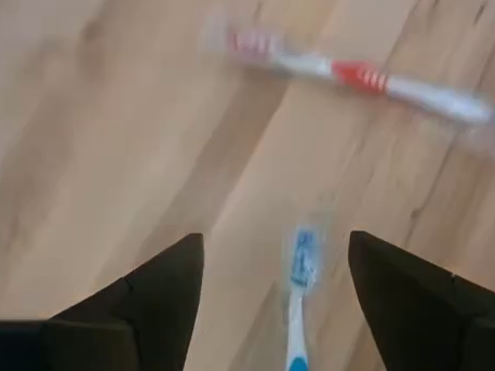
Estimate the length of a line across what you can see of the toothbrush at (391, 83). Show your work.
Actual span ≈ 17.0 cm
Opposite edges: (225, 37), (494, 113)
Apparent span = √((494 − 225)² + (113 − 37)²) = 280 px
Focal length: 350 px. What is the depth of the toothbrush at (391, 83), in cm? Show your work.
Depth = focal length × actual span / apparent span = 350 × 17.0 / 280 = 21.2 cm
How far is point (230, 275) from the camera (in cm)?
19.9
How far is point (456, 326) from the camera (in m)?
0.060
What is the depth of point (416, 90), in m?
0.205
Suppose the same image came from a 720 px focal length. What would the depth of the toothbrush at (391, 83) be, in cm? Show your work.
Depth = focal length × actual span / apparent span = 720 × 17.0 / 280 = 43.7 cm
